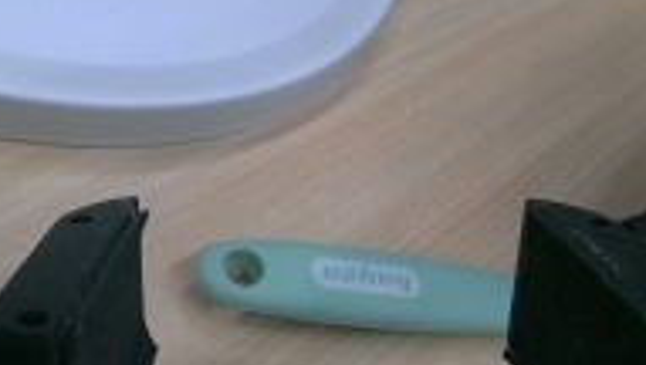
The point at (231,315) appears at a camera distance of 14.0 cm.
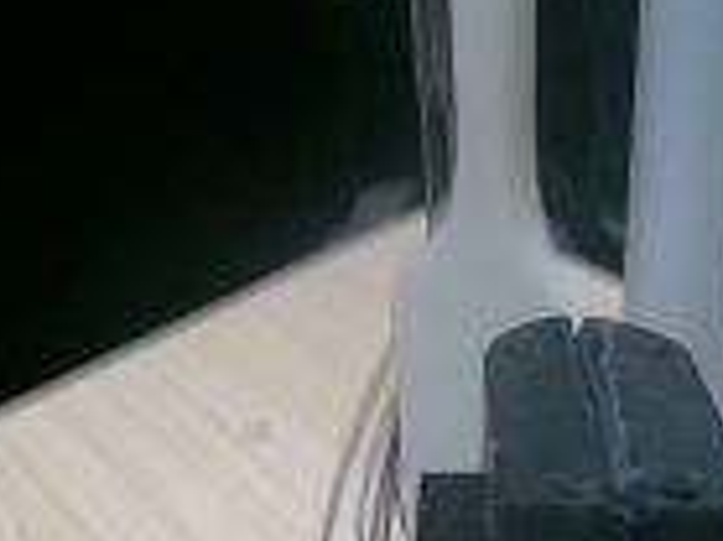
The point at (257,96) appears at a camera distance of 155.9 cm.
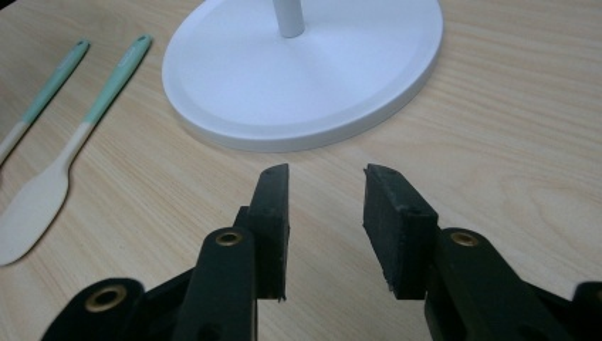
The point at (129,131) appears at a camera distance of 22.3 cm.
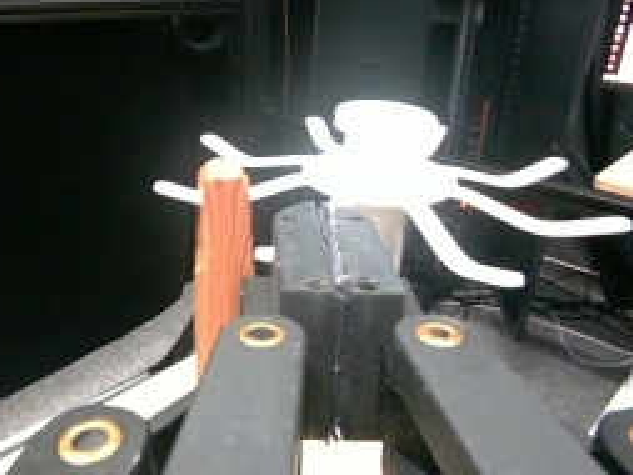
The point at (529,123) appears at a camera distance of 167.5 cm.
